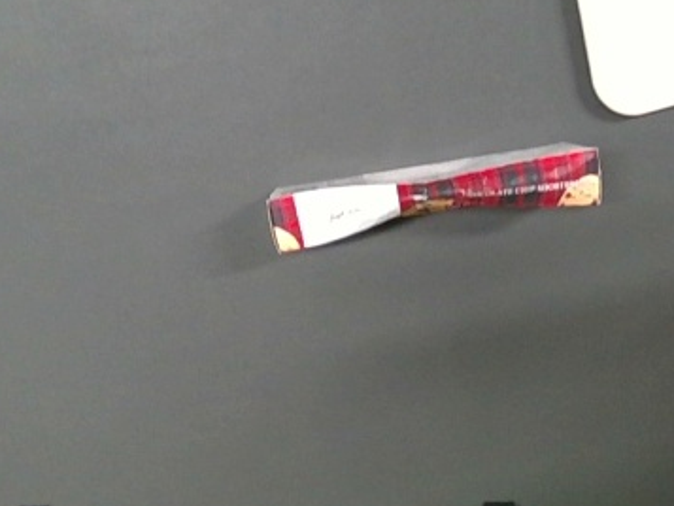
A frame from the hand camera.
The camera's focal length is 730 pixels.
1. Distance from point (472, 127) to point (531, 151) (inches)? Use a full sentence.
Measured in 3D, the distance from point (531, 151) to point (472, 127) is 2.0 inches.
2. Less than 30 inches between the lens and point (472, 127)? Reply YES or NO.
YES
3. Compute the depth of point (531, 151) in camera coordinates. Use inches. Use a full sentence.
Point (531, 151) sits 23.2 inches from the camera.
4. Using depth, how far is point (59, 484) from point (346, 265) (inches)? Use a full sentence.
The actual distance between point (59, 484) and point (346, 265) is close to 13.2 inches.
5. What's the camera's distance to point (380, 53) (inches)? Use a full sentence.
The camera is separated from point (380, 53) by 22.8 inches.
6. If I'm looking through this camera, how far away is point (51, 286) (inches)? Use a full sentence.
Point (51, 286) appears at a camera distance of 24.1 inches.
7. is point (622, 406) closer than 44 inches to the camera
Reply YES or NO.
YES
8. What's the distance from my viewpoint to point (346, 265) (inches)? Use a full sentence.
The camera sees point (346, 265) at a depth of 24.3 inches.
